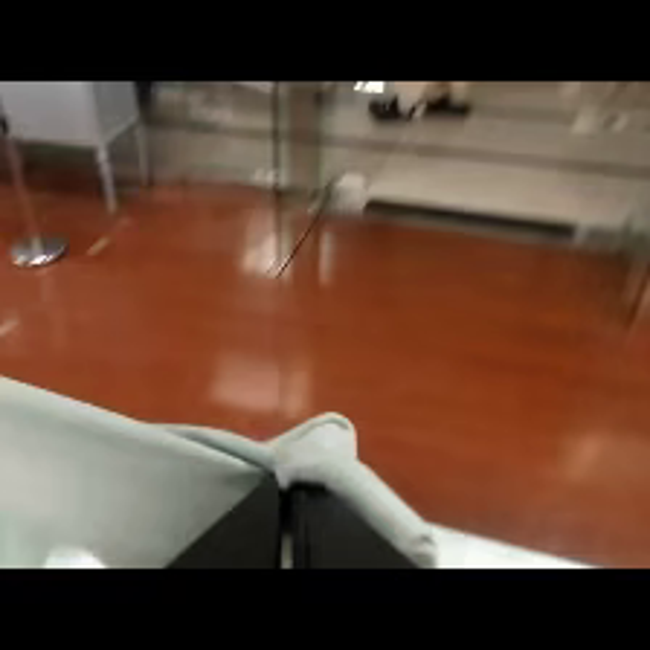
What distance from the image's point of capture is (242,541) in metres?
0.143

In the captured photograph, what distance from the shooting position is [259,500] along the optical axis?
169mm
